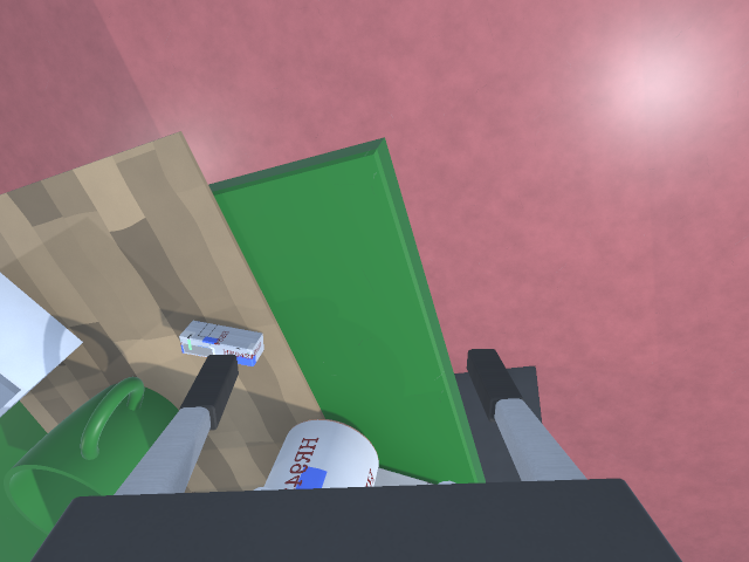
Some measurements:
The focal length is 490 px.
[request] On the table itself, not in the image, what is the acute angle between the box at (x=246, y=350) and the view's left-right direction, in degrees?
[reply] 4 deg
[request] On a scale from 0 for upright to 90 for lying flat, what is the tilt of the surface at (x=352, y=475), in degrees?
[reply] 0 deg
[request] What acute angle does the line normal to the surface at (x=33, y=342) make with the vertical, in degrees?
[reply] 90 deg
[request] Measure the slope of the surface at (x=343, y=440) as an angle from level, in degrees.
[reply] 90 deg
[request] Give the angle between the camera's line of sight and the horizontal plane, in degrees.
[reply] 57 deg
